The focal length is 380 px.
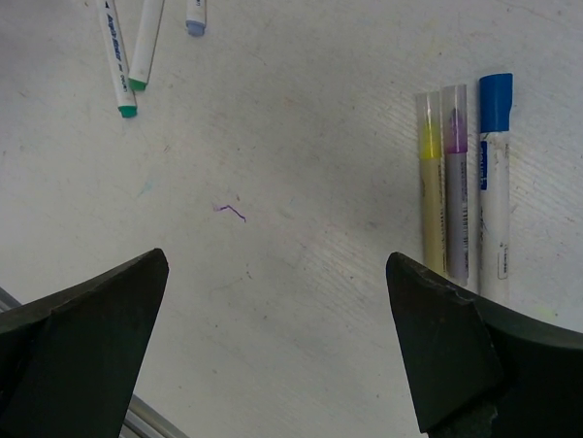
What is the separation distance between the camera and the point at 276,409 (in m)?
0.288

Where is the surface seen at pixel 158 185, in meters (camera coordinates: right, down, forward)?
(-0.101, -0.025, 0.290)

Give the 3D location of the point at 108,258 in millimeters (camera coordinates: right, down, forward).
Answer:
(-152, 33, 313)

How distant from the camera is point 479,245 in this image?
0.228 meters

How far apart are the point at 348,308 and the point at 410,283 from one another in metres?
0.143

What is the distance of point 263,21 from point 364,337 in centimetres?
22.2

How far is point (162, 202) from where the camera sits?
0.954 feet

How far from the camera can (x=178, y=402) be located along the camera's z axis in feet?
1.031

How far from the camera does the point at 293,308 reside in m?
0.273

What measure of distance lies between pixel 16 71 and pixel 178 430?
33.2 cm

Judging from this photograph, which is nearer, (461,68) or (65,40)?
(461,68)

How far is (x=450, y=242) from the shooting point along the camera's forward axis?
0.750 feet

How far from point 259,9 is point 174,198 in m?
0.145

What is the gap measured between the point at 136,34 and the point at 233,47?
7.9 centimetres

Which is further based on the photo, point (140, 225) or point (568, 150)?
point (140, 225)

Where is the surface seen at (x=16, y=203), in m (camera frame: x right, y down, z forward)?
(-0.245, -0.014, 0.334)

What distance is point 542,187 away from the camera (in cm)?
21.8

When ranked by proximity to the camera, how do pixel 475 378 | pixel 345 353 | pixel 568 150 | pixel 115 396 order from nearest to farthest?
pixel 475 378 < pixel 115 396 < pixel 568 150 < pixel 345 353

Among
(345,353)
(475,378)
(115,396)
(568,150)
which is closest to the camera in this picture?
(475,378)

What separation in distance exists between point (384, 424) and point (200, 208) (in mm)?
204

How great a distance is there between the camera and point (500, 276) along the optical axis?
21.8cm

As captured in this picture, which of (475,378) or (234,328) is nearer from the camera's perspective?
(475,378)

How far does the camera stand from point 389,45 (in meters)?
0.230
